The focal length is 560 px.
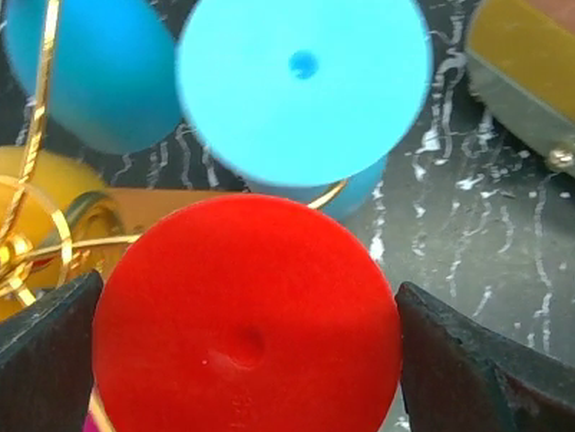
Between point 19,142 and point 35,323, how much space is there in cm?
46.6

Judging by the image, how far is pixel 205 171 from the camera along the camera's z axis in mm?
505

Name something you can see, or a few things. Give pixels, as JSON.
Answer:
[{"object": "gold wire stand", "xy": [43, 58]}]

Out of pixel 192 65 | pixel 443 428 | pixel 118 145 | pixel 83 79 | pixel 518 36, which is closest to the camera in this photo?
pixel 443 428

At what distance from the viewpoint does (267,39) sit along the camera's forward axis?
0.177 m

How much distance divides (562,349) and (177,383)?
0.436 metres

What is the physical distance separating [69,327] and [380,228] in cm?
39.7

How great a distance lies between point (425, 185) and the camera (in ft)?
1.628

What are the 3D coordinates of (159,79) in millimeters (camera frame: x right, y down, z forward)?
(-66, -70, 287)

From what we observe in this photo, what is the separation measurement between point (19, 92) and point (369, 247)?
0.357m

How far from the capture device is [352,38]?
0.176m

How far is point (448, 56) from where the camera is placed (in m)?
0.507

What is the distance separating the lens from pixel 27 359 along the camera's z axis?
96 mm

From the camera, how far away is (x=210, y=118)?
169 mm

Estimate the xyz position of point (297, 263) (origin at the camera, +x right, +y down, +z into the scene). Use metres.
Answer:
(0.002, 0.011, 0.134)

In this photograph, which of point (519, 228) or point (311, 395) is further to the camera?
point (519, 228)

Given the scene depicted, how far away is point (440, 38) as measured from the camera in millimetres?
509

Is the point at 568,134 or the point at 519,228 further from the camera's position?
the point at 519,228
